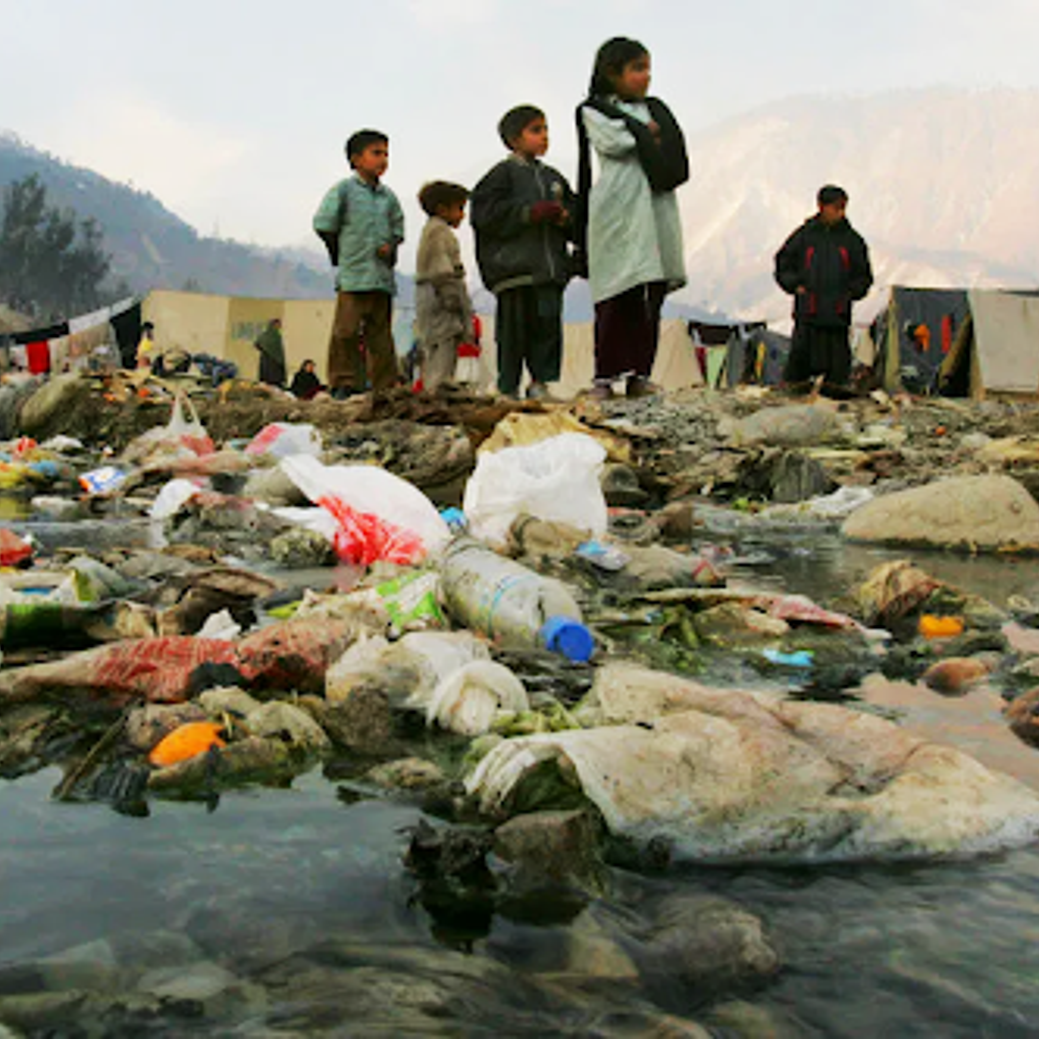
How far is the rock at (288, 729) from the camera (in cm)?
215.0
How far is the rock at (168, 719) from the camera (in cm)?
210.8
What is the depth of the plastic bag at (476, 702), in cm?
226.8
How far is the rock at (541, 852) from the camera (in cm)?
157.5
